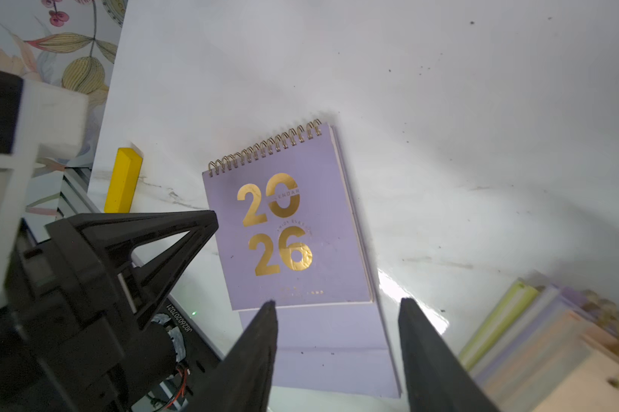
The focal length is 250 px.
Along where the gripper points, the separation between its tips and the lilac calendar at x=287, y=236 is 114 mm.
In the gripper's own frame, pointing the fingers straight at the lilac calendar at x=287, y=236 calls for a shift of 44 mm to the left and 55 mm down.
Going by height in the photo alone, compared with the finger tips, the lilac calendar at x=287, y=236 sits higher.
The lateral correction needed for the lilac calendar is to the left.
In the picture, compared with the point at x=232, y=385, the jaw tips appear higher.
